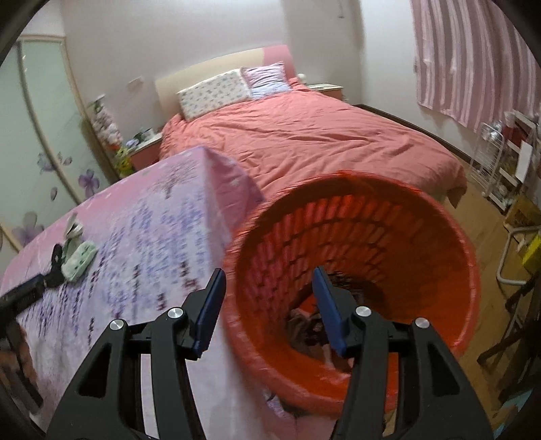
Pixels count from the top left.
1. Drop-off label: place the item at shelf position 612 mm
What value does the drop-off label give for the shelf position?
612 mm
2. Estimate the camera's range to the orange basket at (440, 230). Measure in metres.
0.223 metres
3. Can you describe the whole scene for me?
This is a bedroom with a bed and pillows at the back and a patterned curtain on the right. In front is a surface covered with a printed cloth, holding a few small items at its left end, next to a big round container with some patterned fabric inside. Dark gripper fingers reach in from the bottom edge.
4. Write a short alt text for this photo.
A robot gripper's view of a bedroom, with a large round container beside a cloth-covered surface and a bed behind.
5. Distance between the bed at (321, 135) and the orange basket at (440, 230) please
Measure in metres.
0.904 metres
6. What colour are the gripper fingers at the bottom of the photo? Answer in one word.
Black
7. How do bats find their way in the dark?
Many bats use echolocation, making high-pitched calls and listening for the echoes.
